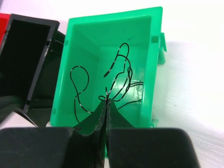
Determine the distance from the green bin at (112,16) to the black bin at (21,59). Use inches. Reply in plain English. The Euclidean distance from the green bin at (112,16) to the black bin at (21,59) measures 8.4 in.
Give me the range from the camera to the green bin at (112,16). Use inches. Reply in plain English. The distance between the camera and the green bin at (112,16) comes out to 6.2 in.
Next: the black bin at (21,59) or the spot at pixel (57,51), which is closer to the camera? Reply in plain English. The nearer to the camera, of the black bin at (21,59) and the spot at pixel (57,51), is the spot at pixel (57,51).
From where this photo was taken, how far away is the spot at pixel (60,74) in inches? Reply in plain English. From the look of it, the spot at pixel (60,74) is 6.8 in from the camera.
